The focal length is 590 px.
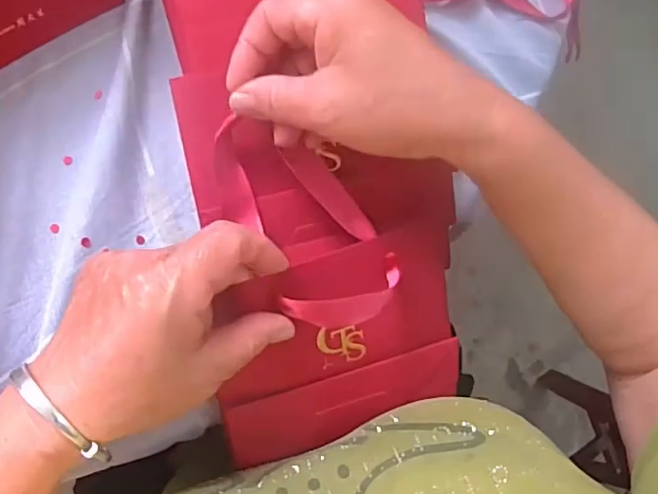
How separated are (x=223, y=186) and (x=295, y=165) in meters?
0.04

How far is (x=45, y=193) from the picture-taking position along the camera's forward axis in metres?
0.30

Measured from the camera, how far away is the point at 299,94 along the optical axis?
24.8cm

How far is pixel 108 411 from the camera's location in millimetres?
214

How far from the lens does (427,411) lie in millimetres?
286

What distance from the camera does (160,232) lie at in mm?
316

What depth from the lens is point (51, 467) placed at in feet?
0.70

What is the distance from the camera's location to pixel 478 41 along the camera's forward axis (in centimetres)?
38.4

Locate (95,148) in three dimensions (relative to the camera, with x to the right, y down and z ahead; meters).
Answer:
(-0.129, -0.054, 0.303)

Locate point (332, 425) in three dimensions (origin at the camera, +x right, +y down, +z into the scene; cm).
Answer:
(0.3, 9.9, 31.7)

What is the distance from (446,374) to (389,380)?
0.04 m

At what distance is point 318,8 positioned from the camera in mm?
236

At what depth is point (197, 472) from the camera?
41.1 cm

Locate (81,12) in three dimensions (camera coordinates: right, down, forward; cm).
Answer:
(-14.9, -14.2, 31.1)

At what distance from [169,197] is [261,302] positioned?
0.09m
